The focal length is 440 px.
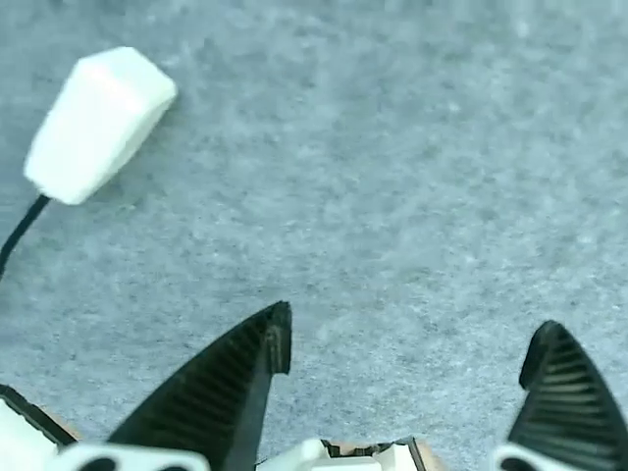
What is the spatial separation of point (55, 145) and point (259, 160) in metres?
0.066

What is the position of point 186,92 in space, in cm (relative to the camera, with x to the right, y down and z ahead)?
(-4.7, -4.9, 15.2)

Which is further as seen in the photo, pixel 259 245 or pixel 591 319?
pixel 591 319

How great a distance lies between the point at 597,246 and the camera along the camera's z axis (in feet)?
0.639

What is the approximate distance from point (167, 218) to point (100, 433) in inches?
6.54

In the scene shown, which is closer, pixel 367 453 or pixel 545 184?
pixel 545 184

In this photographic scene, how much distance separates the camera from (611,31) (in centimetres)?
14.5

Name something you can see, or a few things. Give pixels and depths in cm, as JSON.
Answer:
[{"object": "white socket", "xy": [98, 124], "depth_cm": 13.5}]

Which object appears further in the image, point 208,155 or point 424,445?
point 424,445

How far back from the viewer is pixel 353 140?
0.540 ft

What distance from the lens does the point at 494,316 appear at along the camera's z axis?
0.217 meters

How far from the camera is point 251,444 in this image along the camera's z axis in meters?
0.092

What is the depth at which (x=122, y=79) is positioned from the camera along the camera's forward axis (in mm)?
131

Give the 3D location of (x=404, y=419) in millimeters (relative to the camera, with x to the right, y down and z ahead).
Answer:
(47, 107, 259)

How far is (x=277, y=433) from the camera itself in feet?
0.876

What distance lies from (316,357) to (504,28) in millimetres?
168

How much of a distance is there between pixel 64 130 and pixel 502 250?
17.3 cm

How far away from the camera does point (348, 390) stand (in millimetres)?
245
